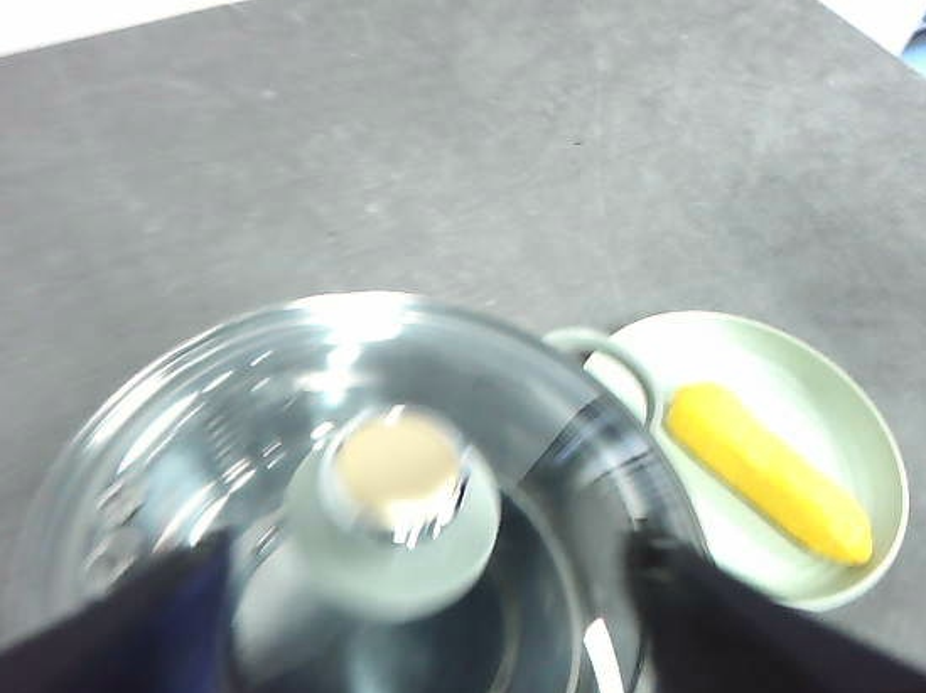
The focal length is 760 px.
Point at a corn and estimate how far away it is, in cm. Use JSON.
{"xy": [709, 420], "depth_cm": 44.9}
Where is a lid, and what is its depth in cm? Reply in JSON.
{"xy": [427, 488], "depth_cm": 22.9}
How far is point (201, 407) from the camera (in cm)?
31.6
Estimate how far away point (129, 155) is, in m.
0.568
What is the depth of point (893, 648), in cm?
42.1
